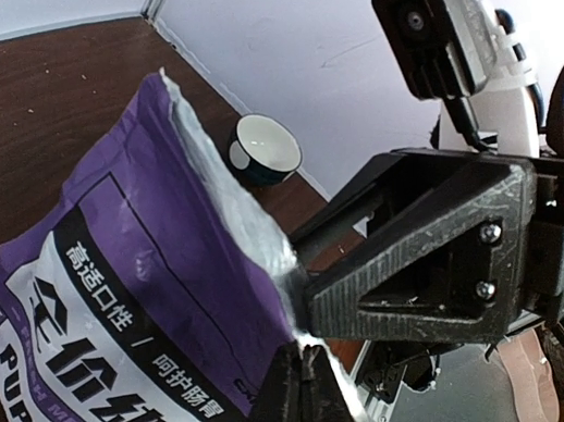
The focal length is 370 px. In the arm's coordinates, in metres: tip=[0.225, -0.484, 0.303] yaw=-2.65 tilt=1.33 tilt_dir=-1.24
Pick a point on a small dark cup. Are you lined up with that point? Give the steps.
Small dark cup: at (264, 152)
Spot straight below the gripper: (237, 389)
Offset right in the image ≈ 0.077 m
Offset up in the image ≈ 0.376 m
Image right, in the arm's axes = (cos(yaw), sin(yaw)) = (cos(-2.65), sin(-2.65)) = (-0.882, -0.472)
Image up, in the arm's axes = (-sin(yaw), cos(yaw)) = (0.472, -0.882)
Move = offset right · image right + offset up · image up = 0.077 · (-0.882, -0.472) + 0.376 · (0.472, -0.882) = (0.110, -0.368) m
Goal = tip + move = (0.225, -0.484) + (0.110, -0.368) = (0.335, -0.852) m
Length of the move = √(0.110² + (-0.368)²) = 0.384 m
Lined up (within 0.02 m)? 0.384 ≥ 0.02, so no
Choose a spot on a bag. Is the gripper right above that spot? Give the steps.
Bag: at (138, 307)
Spot straight below the gripper: (237, 389)
Offset right in the image ≈ -0.042 m
Offset up in the image ≈ 0.018 m
Image right, in the arm's axes = (cos(yaw), sin(yaw)) = (cos(-2.65), sin(-2.65)) = (-0.882, -0.472)
Image up, in the arm's axes = (-sin(yaw), cos(yaw)) = (0.472, -0.882)
Move = offset right · image right + offset up · image up = -0.042 · (-0.882, -0.472) + 0.018 · (0.472, -0.882) = (0.046, 0.004) m
Goal = tip + move = (0.225, -0.484) + (0.046, 0.004) = (0.271, -0.480) m
Length of the move = √(0.046² + 0.004²) = 0.046 m
Lined up (within 0.02 m)? 0.046 ≥ 0.02, so no
